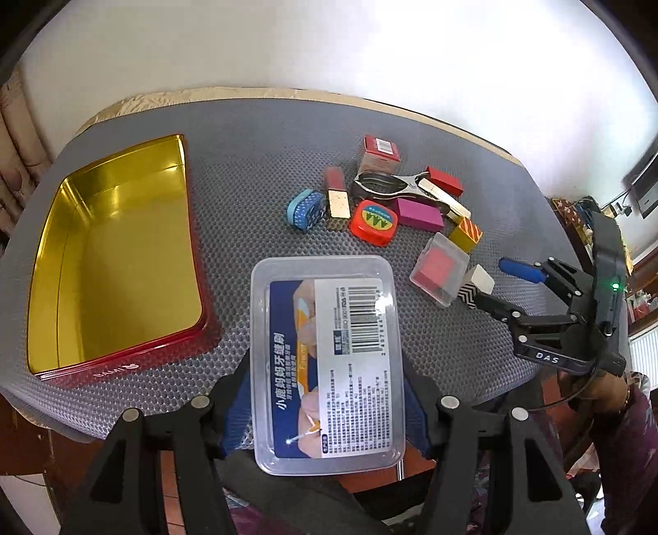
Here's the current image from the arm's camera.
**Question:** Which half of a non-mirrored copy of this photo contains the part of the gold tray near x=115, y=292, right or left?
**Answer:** left

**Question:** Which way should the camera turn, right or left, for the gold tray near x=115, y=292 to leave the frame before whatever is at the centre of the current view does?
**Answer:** right

